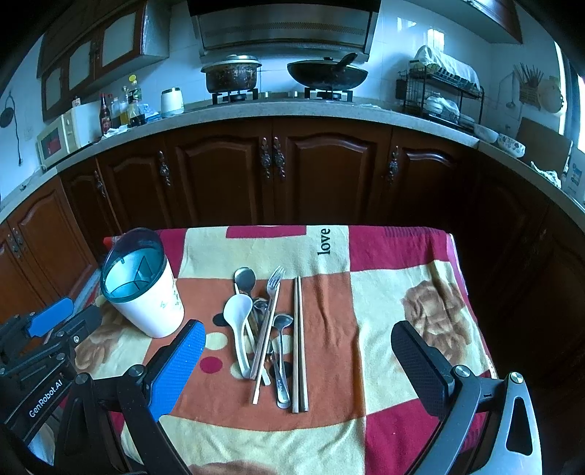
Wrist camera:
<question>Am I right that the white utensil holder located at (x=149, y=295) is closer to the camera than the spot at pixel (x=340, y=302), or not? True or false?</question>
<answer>True.</answer>
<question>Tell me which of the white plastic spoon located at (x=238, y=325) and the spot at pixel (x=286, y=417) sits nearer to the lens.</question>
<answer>The spot at pixel (x=286, y=417).</answer>
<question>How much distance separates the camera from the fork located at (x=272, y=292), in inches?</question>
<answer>About 14.7 in.</answer>
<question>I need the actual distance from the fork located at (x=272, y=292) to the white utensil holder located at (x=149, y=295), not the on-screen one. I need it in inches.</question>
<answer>About 7.8 in.</answer>
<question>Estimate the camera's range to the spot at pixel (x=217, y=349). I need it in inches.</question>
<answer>About 12.0 in.</answer>
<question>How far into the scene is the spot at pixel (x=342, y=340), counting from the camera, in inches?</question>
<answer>About 12.6 in.</answer>
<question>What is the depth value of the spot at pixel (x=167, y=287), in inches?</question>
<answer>About 11.1 in.</answer>
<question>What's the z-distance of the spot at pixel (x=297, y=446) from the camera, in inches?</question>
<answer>About 7.9 in.</answer>
